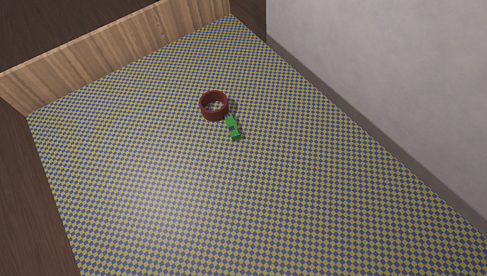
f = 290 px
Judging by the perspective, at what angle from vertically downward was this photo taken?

32 degrees

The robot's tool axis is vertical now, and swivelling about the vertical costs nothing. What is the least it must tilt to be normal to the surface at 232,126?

0 degrees

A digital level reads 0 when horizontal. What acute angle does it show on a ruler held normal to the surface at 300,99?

90 degrees

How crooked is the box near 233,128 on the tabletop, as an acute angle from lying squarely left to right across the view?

72 degrees

